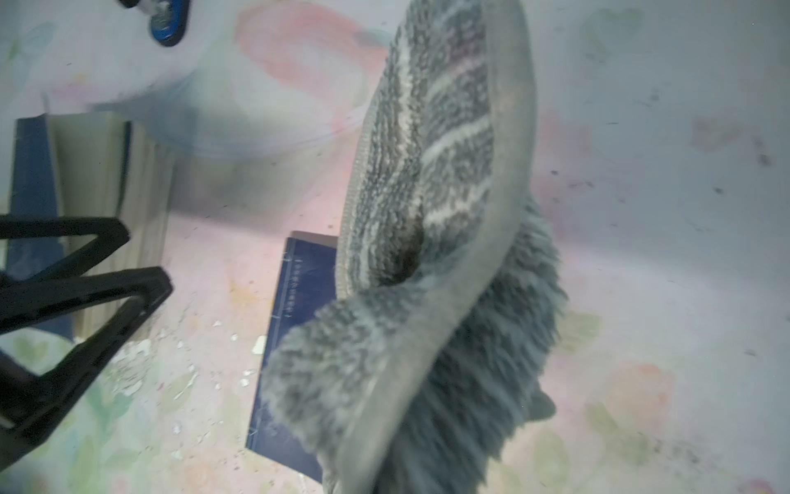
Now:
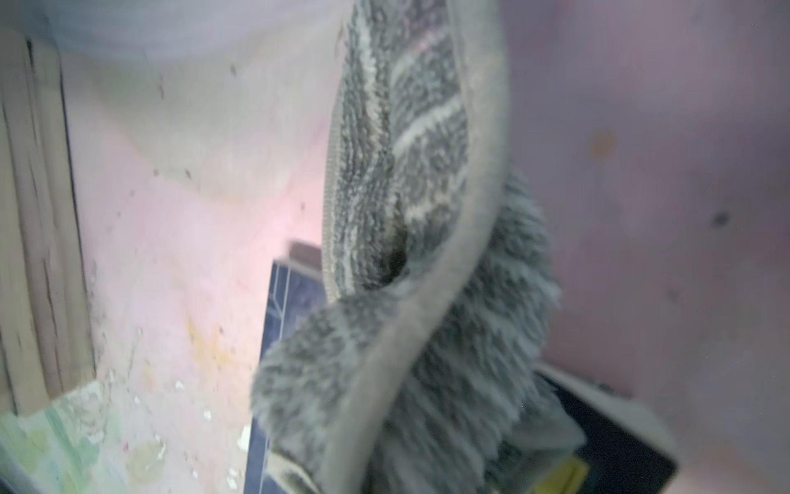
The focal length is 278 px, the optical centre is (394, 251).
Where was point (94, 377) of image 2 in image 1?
[146, 337]
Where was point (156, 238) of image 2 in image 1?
[218, 238]
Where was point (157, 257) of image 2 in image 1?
[217, 248]
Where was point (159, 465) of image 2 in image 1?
[188, 391]
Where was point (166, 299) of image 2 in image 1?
[218, 271]
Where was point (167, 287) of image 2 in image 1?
[220, 264]
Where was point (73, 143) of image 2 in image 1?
[174, 195]
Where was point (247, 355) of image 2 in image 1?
[266, 292]
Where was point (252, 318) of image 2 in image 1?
[270, 271]
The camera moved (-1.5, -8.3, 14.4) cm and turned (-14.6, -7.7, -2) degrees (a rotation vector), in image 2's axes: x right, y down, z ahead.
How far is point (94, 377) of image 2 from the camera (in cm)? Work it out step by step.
Match in image 1: (146, 337)
Lens distortion: small, but non-square pixels can throw off triangulation
Estimated depth ≈ 18.4 cm
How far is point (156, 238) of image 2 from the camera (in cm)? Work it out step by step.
Match in image 1: (218, 238)
Lens distortion: small
Corrected for the turn = (218, 238) rotated by (14.6, 7.7, 2) degrees = (262, 163)
Parallax in x = 262 − 156 = 106 px
Pixels from centre = 262 − 394 = -132 px
Depth = (focal length × move right − pixels from centre × move ahead) / parallax = (278 × (-1.5) − (-132) × 14.4) / 106 = (-417 − (-1900.8)) / 106 = 1483.8 / 106 = 14.0 cm
